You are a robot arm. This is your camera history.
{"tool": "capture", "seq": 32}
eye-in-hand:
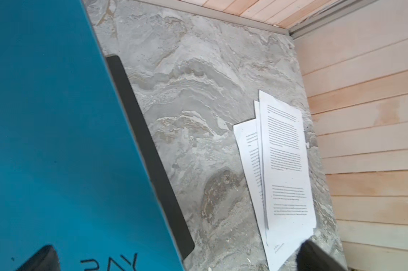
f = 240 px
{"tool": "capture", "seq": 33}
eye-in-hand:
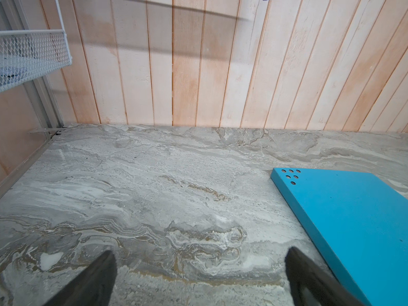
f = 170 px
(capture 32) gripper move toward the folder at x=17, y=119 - 3.3 inches left, 1.1 inches up and 2.2 inches forward.
